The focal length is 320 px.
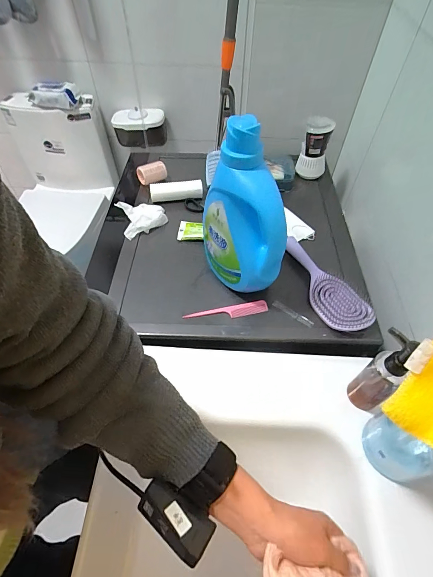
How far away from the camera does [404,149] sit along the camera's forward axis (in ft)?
2.573

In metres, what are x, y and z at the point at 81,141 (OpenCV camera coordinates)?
(-0.535, -0.580, 1.276)

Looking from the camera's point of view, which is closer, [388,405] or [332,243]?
[388,405]

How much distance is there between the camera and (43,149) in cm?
130.0

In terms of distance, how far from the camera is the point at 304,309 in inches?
22.88

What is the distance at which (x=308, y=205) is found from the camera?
83.1 cm

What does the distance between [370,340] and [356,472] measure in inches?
8.06

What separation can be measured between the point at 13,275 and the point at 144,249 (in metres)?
0.508

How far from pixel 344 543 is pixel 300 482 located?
0.426 ft

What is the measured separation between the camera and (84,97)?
47.54 inches

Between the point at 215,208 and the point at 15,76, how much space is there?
3.734 feet

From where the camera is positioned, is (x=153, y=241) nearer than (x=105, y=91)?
Yes

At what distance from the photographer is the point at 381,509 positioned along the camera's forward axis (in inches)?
16.52

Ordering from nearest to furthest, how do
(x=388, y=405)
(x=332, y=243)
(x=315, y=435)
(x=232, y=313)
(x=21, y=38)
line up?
(x=388, y=405), (x=315, y=435), (x=232, y=313), (x=332, y=243), (x=21, y=38)

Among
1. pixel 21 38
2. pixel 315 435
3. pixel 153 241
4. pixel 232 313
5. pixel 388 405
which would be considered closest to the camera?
pixel 388 405

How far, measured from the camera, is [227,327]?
56.4 centimetres

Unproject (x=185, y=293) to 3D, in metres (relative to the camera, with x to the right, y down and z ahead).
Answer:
(-0.059, 0.010, 0.620)

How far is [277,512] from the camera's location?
300 mm

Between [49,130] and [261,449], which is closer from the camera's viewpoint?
[261,449]

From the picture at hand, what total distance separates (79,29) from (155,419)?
4.414 feet

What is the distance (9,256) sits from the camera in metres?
0.191

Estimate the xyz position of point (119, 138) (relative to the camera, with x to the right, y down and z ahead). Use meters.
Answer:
(-0.399, -0.614, 1.324)

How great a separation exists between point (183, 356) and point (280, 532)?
0.289 m
